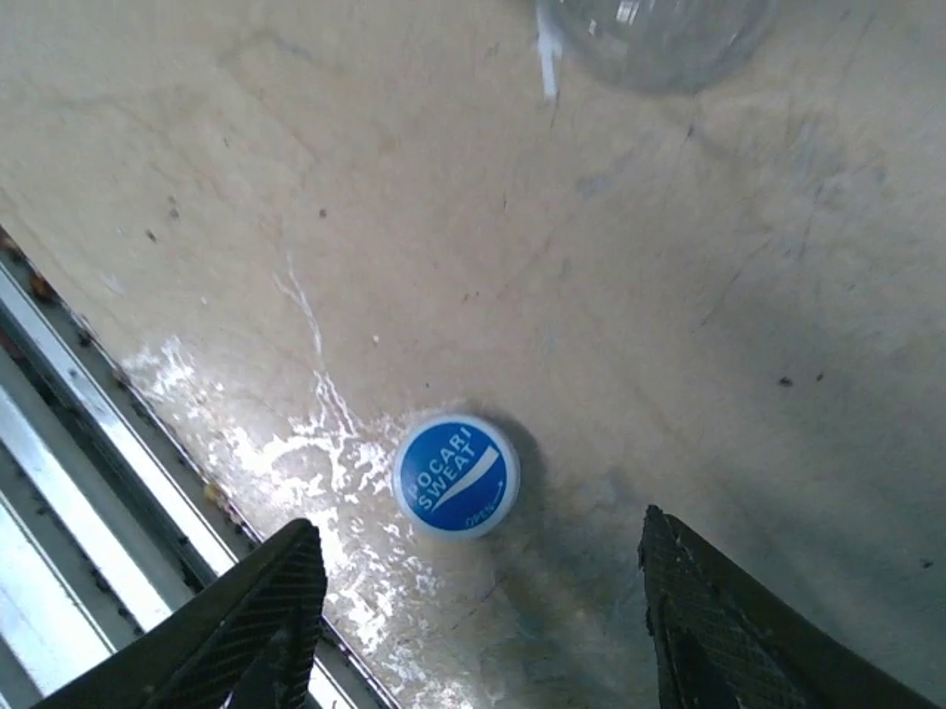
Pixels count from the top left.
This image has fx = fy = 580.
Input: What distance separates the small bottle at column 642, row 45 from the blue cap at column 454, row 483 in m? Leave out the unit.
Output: 0.131
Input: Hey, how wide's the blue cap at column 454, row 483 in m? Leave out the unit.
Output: 0.029
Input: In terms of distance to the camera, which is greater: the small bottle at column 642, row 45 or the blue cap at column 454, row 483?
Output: small bottle
